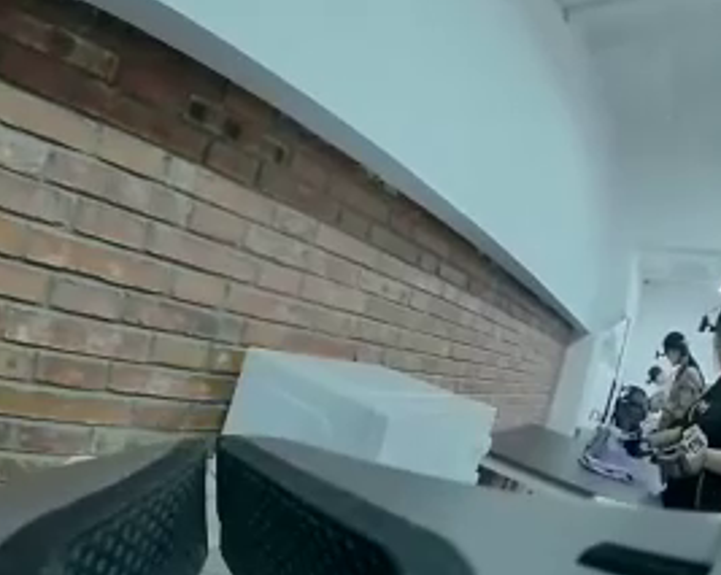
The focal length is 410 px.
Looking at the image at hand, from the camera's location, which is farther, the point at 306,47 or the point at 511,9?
the point at 511,9

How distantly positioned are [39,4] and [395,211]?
92.8 centimetres

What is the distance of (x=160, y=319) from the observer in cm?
61.9

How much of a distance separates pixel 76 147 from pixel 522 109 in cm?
143.8

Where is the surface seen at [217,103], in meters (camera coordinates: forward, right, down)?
(0.640, -0.234, -0.325)

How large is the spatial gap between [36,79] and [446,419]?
2.678 ft

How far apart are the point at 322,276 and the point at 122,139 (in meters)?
0.53

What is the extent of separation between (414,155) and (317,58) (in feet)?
1.07

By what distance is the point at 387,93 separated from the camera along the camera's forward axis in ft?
2.58

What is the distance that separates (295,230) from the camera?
0.83 meters

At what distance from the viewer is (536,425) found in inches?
109.43

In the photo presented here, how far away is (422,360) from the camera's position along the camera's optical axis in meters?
1.36

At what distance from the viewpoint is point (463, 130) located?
106.0 cm

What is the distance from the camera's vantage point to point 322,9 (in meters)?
0.62

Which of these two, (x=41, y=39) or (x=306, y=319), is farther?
(x=306, y=319)

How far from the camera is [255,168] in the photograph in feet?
2.39

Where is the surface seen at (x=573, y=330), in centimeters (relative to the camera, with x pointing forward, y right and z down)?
(322.9, 163.1, 33.5)

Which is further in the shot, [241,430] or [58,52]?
[241,430]

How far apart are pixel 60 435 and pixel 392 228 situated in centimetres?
90.3

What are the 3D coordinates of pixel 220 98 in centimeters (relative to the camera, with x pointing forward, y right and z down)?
(64.2, -22.9, -33.5)

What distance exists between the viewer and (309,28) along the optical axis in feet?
1.99

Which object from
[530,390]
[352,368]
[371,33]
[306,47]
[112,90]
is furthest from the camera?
[530,390]

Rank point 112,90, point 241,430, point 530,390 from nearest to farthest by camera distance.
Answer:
point 112,90
point 241,430
point 530,390
